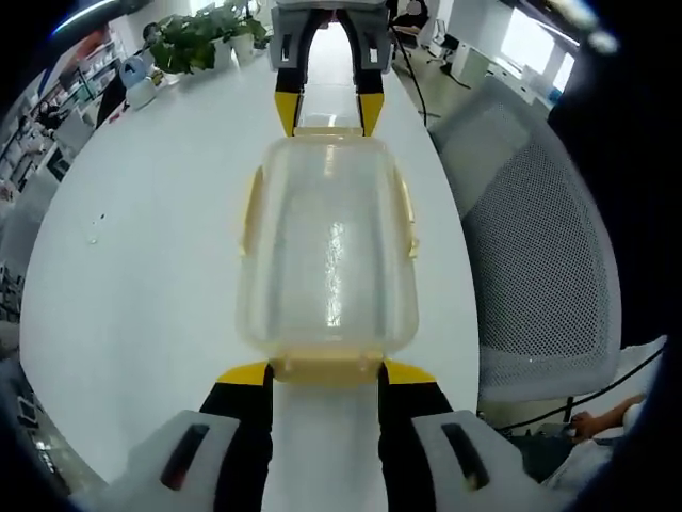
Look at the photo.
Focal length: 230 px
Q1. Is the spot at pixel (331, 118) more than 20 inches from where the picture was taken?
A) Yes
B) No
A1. B

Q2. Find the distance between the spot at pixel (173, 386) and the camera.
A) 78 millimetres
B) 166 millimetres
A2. B

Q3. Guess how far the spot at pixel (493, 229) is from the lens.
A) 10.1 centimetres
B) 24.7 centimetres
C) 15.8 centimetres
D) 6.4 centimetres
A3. B

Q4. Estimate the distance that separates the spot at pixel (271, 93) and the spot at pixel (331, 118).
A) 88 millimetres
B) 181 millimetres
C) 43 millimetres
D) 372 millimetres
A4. B

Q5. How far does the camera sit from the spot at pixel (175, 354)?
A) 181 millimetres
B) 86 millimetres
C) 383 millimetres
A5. A

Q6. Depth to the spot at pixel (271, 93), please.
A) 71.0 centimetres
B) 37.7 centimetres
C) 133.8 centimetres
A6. B

